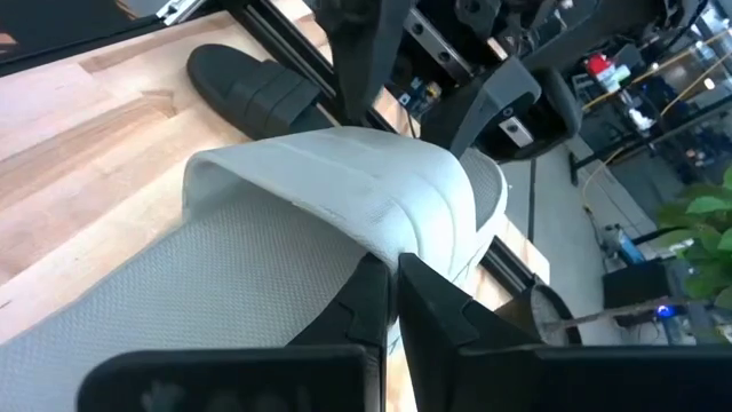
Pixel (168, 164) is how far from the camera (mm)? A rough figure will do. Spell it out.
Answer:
Three hundred seventy millimetres
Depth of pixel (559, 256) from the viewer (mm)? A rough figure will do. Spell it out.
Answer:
Two thousand nine hundred thirty-six millimetres
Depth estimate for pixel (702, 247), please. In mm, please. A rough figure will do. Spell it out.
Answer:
Three hundred twenty-five millimetres
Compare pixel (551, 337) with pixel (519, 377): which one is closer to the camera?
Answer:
Pixel (519, 377)
